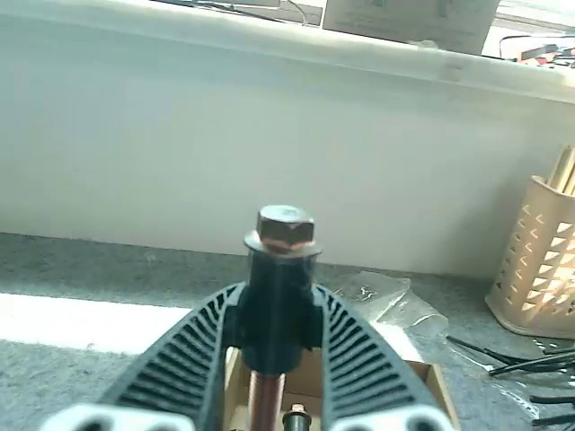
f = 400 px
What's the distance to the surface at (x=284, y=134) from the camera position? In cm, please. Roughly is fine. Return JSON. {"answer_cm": 46}
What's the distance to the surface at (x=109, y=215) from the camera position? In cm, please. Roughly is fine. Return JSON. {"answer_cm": 49}
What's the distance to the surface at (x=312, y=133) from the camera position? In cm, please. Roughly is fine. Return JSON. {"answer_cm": 46}
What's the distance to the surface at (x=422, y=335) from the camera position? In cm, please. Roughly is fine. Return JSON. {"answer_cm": 41}
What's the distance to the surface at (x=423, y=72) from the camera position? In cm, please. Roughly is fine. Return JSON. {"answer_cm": 41}
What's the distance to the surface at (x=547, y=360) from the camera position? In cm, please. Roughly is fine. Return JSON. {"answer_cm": 38}
